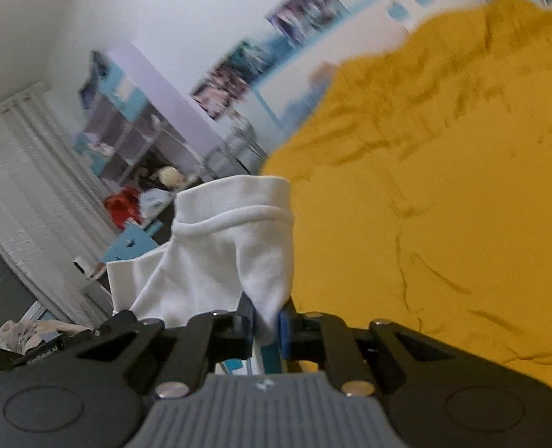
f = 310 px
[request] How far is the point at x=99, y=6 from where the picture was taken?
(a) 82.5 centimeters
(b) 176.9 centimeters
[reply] (b) 176.9 centimeters
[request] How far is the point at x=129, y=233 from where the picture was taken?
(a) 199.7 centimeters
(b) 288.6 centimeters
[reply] (a) 199.7 centimeters
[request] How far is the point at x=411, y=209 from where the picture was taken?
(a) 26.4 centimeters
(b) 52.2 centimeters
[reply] (b) 52.2 centimeters
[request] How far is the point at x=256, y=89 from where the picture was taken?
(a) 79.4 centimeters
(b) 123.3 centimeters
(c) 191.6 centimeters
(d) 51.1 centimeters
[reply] (c) 191.6 centimeters
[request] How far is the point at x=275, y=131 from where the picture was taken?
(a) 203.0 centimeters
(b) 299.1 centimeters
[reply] (a) 203.0 centimeters
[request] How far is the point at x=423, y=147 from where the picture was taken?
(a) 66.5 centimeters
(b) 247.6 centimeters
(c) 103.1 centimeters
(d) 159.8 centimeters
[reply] (a) 66.5 centimeters
